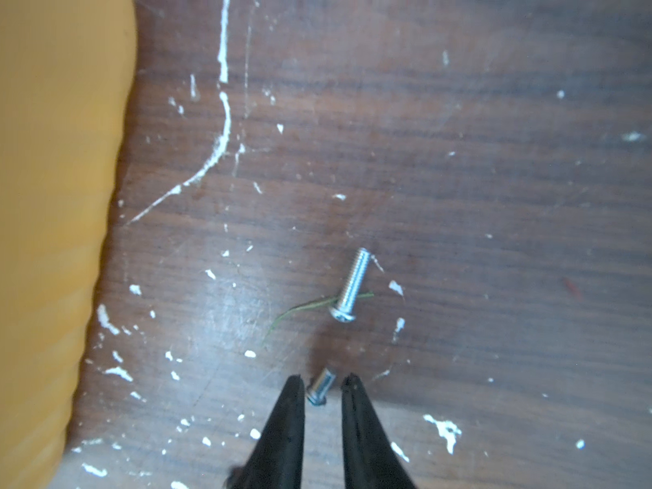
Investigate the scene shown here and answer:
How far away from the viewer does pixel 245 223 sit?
3.70 inches

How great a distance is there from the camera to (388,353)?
10.2 centimetres

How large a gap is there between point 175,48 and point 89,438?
0.500ft

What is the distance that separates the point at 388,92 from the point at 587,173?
65mm

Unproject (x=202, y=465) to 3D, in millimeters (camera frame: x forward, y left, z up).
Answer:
(118, 53, -89)

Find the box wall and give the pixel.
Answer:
[11, 212]

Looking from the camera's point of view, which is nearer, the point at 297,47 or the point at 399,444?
the point at 297,47

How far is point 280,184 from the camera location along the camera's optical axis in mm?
91

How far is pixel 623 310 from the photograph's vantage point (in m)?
0.094

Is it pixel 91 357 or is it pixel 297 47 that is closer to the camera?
pixel 297 47

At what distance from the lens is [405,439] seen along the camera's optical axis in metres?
0.109

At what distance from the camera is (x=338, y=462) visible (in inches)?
4.47

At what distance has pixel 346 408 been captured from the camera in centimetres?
8.6

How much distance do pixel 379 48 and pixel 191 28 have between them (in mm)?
58

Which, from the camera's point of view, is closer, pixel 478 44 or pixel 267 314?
pixel 478 44

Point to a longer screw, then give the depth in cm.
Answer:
[351,288], 9.2 cm

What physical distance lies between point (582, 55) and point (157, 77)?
0.126m

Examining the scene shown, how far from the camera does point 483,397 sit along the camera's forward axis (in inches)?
4.08

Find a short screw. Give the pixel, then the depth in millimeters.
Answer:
[318,389], 104 millimeters

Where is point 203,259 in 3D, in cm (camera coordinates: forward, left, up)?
(9.8, 4.4, -0.5)
